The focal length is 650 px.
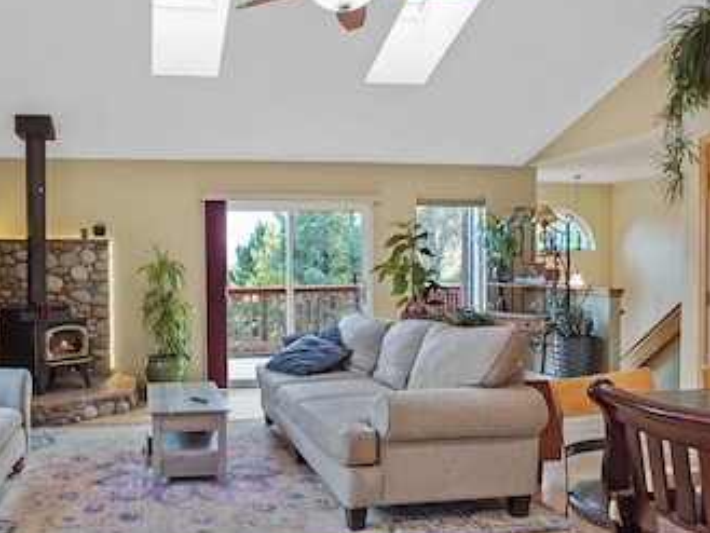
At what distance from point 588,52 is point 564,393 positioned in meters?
4.19

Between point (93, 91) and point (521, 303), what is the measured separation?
16.5ft

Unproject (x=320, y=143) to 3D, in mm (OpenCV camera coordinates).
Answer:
(-374, -1201, 6467)

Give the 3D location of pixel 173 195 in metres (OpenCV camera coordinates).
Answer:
(-1.84, -0.72, 6.36)

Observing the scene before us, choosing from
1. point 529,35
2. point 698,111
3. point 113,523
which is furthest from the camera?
point 529,35

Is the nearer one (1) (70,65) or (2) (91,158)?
(1) (70,65)

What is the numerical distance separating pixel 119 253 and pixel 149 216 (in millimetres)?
477

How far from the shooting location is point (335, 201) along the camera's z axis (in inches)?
270

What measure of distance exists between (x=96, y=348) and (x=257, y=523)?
3605mm

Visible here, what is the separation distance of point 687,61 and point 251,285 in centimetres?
416

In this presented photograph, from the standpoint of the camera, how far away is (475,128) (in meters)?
6.57

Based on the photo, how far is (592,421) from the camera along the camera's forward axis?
2.34 meters

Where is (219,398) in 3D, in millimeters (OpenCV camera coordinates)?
(-823, 792, 3787)

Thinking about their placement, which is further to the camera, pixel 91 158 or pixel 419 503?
pixel 91 158

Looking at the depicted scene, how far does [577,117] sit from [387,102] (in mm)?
1882

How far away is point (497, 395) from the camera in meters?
3.25

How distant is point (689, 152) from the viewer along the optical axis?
15.5ft

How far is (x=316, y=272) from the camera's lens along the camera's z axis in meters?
6.98

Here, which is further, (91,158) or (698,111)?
(91,158)

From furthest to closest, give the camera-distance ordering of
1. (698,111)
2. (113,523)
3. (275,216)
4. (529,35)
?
(275,216) → (529,35) → (698,111) → (113,523)

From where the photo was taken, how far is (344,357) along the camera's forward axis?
15.4 ft

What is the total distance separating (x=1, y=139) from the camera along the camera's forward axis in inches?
220

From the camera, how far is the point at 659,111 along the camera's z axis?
5.82 m
